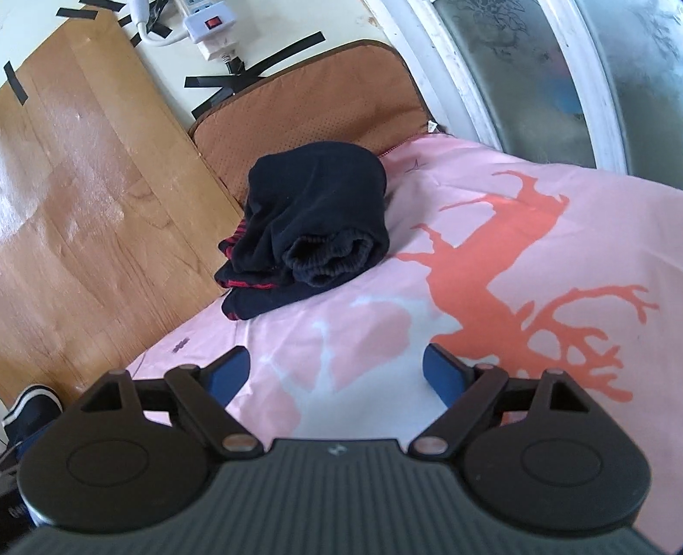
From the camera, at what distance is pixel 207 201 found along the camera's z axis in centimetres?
43.9

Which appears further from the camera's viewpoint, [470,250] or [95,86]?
[95,86]

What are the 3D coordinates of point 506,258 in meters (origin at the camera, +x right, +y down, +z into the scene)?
(0.104, -0.013, 0.187)

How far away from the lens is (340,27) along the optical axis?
405 mm

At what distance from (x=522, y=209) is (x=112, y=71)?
54.2cm

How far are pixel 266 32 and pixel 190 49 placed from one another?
115 mm

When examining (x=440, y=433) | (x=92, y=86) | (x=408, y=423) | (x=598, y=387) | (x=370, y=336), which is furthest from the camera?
(x=92, y=86)

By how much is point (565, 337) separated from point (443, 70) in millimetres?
477

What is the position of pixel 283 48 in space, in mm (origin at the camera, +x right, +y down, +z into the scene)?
(-82, -345, 396)

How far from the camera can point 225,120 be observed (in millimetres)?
405

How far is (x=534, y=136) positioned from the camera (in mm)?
410

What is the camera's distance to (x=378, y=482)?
4.8cm

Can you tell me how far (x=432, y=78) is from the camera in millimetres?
445

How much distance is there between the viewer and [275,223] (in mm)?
307

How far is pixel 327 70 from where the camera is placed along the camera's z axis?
0.42 m

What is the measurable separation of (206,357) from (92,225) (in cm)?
28.9

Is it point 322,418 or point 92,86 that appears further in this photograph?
point 92,86

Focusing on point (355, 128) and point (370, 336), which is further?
point (355, 128)

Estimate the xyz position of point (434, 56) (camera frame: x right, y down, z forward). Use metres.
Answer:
(0.152, -0.354, 0.420)

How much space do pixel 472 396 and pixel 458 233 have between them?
0.600 feet

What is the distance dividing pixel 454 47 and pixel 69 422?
0.56 m

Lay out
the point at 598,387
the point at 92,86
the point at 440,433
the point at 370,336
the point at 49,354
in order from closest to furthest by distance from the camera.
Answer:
the point at 440,433 < the point at 598,387 < the point at 370,336 < the point at 92,86 < the point at 49,354

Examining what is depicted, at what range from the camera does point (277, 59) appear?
1.311 ft
